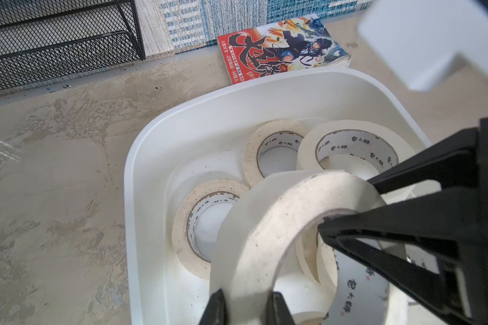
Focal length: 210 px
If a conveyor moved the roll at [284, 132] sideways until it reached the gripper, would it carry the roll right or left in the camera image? Left.
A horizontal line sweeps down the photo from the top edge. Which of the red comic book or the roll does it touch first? The red comic book.
